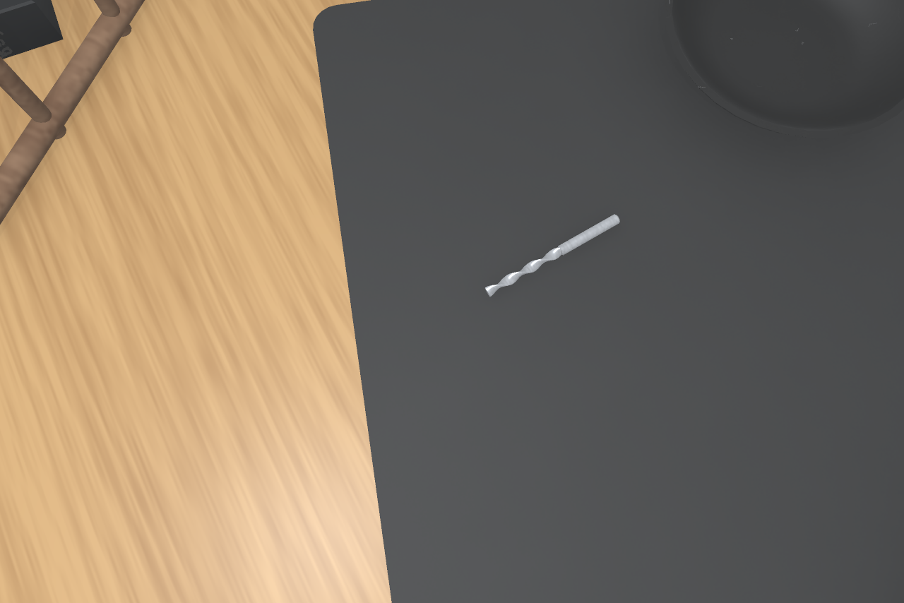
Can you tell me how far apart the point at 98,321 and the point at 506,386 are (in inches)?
5.76

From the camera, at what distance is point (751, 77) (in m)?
0.283

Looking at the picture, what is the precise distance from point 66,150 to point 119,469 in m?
0.126

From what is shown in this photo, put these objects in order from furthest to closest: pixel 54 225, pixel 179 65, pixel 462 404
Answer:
1. pixel 179 65
2. pixel 54 225
3. pixel 462 404

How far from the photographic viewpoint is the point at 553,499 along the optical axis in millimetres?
236

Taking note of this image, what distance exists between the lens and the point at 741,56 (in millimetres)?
286

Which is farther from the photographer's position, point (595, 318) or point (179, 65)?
point (179, 65)

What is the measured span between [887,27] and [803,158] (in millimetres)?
65

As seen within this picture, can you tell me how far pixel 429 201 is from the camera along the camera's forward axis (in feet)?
0.886

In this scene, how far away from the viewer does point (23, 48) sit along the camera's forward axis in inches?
11.34

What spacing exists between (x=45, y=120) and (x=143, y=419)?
119 millimetres

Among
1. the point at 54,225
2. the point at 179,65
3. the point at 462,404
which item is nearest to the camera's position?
the point at 462,404

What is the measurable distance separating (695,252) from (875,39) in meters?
0.119

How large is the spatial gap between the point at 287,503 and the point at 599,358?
0.117 metres

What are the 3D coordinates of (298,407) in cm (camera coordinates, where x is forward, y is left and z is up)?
(24.5, 5.2, -3.6)

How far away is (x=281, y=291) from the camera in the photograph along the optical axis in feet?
0.849

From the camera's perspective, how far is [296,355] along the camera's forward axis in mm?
251

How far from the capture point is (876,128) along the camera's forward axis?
0.281 metres

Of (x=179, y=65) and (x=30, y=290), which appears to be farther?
(x=179, y=65)

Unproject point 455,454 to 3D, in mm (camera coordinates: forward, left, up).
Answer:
(240, -1, -51)

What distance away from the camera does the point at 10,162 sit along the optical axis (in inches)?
10.29

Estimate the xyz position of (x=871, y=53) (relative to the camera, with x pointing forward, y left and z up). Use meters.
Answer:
(0.285, -0.166, 0.098)
